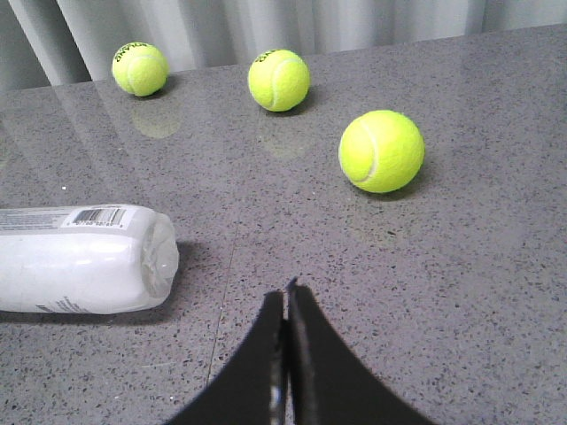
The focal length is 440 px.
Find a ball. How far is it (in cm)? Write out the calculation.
Position in the image: (383, 146)
Opposite edges: (343, 170), (419, 132)
Size in the image = sqrt((419 - 343)**2 + (170 - 132)**2) = 85 px
True size ~ 6.6 cm
Distance = focal length * true size / size in the image = 440 * 6.6 / 85 = 34.2 cm
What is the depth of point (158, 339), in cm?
28.9
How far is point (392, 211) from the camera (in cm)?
34.9
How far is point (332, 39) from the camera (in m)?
0.620
